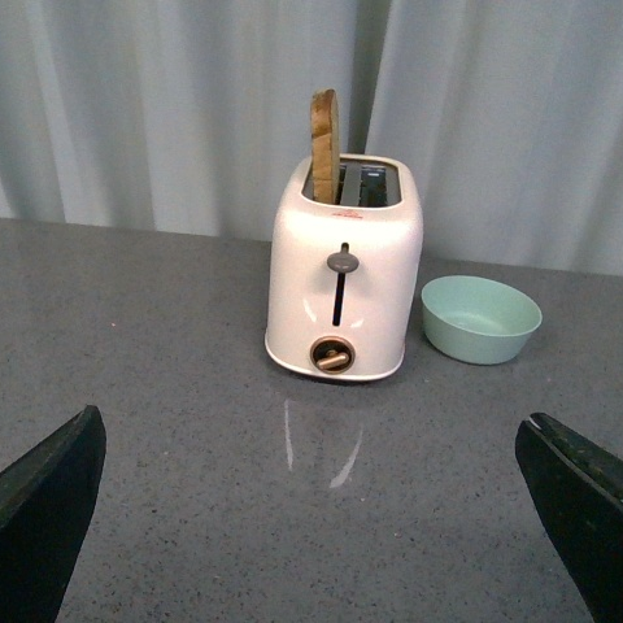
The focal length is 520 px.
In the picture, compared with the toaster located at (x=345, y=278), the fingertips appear lower.
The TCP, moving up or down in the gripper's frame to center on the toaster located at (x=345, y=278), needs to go 11 cm down.
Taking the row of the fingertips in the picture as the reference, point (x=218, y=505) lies below it.
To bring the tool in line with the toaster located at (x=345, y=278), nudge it right.
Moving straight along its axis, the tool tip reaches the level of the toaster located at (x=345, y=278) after 30 cm.
